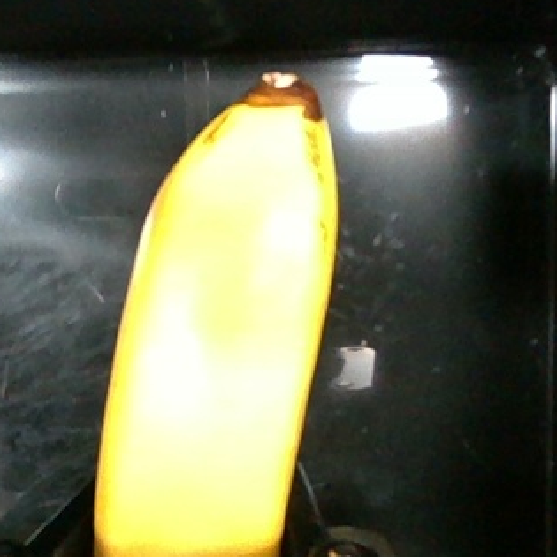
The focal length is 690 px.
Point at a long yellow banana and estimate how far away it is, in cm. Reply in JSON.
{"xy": [232, 269], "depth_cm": 11.1}
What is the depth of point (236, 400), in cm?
11.3
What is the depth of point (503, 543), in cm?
15.8
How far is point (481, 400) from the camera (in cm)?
15.4
